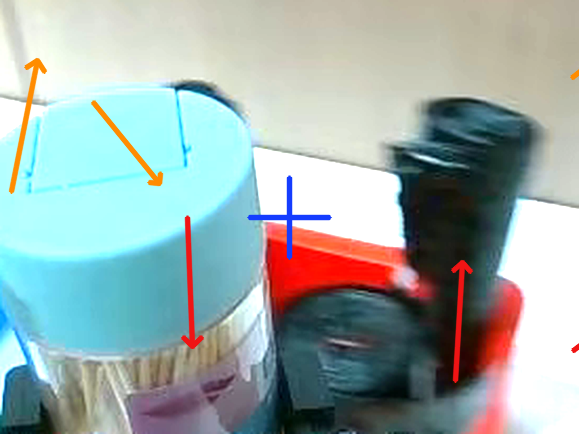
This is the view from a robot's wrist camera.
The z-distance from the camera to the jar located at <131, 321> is 11.6 centimeters.
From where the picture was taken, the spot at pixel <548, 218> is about 55.7 centimeters away.
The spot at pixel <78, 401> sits 13.1 centimeters from the camera.
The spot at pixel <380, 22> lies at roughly 53.3 centimeters from the camera.
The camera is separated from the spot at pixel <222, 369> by 13.2 centimeters.
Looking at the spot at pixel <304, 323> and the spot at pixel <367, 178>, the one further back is the spot at pixel <367, 178>.
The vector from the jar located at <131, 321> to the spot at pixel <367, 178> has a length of 49.5 centimeters.
